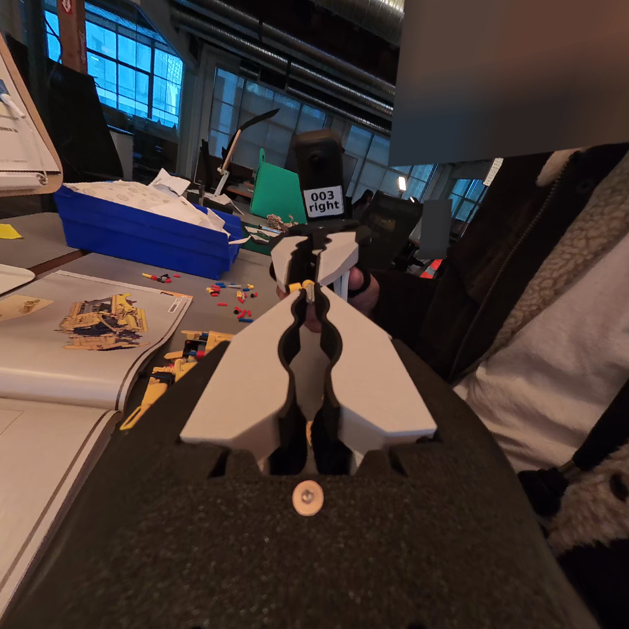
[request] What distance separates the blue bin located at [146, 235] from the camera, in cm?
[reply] About 47.8 centimeters
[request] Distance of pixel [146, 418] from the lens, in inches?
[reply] About 2.7 inches
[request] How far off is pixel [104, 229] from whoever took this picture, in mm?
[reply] About 466 millimeters
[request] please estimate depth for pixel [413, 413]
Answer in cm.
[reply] About 7.0 centimeters
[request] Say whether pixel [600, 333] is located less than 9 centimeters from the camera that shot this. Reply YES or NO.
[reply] NO
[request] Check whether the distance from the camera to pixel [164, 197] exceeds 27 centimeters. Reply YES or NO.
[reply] YES
